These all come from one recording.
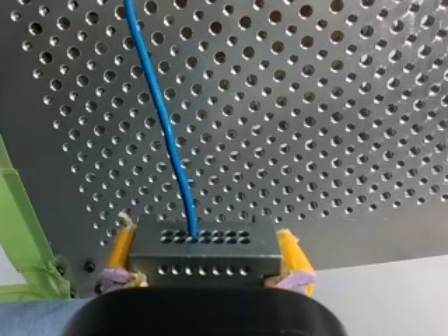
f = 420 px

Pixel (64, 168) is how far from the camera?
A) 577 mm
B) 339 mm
B)
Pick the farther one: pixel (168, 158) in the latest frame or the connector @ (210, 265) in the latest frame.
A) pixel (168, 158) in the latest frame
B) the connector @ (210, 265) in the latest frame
A)
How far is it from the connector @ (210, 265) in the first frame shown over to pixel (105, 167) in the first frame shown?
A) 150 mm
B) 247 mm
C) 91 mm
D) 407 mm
B)
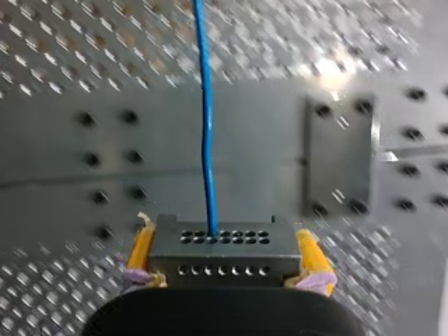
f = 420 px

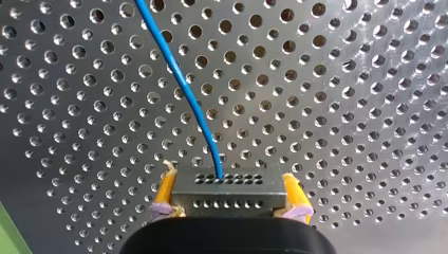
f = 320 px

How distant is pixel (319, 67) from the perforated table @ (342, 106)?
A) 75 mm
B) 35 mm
B)
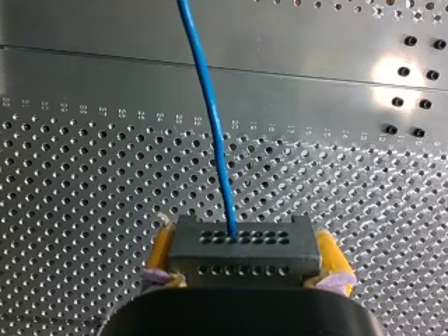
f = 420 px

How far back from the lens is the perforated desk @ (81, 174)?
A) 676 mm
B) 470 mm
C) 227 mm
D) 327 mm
B)
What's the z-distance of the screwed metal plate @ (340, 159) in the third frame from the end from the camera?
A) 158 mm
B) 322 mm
B)
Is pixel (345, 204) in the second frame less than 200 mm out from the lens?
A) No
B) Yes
A)
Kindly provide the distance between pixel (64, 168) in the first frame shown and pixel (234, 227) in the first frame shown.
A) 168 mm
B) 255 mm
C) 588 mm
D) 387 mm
B)
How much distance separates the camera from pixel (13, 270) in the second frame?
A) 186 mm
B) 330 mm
B)
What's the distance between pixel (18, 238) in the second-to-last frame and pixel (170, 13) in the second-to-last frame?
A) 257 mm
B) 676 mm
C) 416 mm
A)
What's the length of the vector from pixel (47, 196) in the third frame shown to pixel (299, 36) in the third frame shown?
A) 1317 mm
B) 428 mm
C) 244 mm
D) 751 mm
C)
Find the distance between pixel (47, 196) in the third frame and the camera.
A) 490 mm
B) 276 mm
B)
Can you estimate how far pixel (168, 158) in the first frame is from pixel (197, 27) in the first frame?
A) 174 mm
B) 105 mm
B)
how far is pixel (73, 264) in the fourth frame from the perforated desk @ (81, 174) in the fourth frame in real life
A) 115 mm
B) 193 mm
A)
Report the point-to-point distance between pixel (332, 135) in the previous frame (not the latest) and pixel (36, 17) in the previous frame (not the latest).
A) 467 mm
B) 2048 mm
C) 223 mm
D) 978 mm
C)
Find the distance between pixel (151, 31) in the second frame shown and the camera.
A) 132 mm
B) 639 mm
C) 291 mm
C)
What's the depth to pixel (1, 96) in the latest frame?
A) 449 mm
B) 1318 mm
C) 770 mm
A)
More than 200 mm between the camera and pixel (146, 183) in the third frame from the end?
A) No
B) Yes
B)
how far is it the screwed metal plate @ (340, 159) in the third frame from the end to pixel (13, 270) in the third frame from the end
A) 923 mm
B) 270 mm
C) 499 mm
B)
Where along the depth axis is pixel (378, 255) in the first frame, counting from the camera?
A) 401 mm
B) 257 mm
A)
